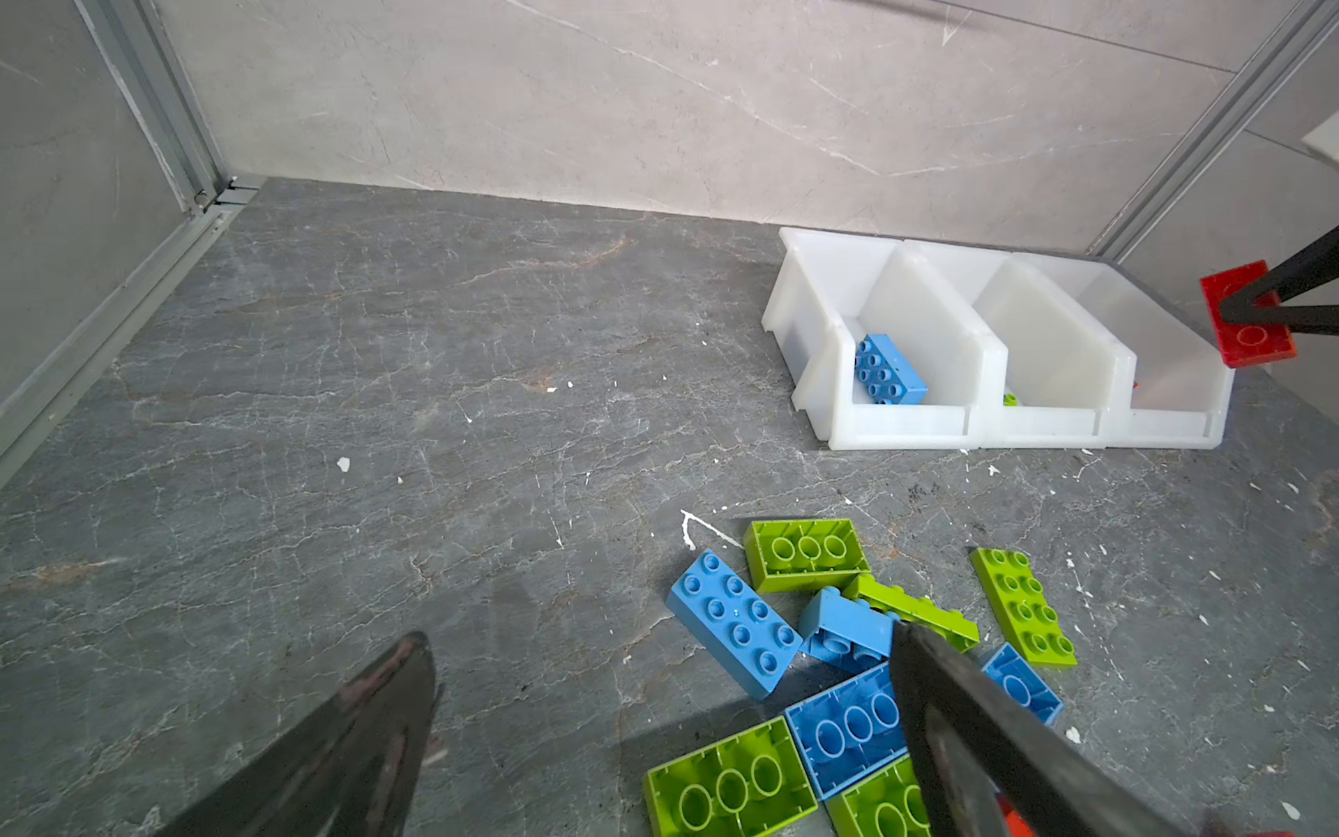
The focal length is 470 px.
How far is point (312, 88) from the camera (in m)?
0.443
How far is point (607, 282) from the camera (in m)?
0.438
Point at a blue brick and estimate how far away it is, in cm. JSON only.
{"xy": [713, 602], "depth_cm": 23.5}
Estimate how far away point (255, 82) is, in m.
0.432
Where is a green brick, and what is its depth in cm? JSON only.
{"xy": [802, 553], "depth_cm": 26.4}
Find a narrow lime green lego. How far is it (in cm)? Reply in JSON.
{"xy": [736, 789], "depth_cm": 19.2}
